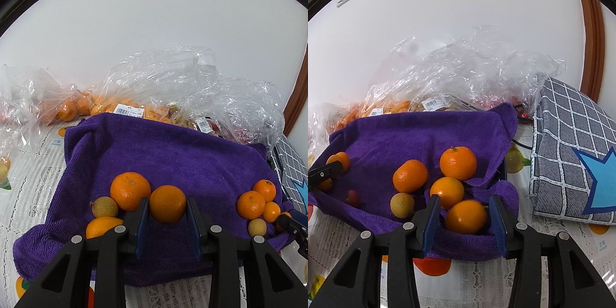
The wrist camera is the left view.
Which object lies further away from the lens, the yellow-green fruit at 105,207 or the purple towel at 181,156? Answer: The purple towel is farther.
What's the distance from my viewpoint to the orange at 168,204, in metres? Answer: I'd estimate 0.106 m.
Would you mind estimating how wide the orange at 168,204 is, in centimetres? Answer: Around 2.8 cm, I'd say.
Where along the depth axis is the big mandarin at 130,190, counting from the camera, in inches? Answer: It's about 5.2 in away.
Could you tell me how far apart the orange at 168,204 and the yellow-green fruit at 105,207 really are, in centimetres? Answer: About 5.6 cm.
